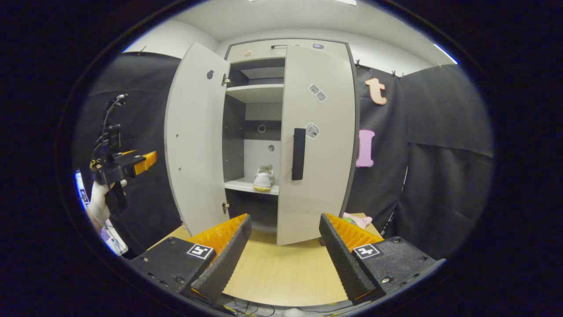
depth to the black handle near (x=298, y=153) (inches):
15
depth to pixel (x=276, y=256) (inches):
19
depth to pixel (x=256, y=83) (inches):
27
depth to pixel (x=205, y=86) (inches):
13
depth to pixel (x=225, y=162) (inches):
22
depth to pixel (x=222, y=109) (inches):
19
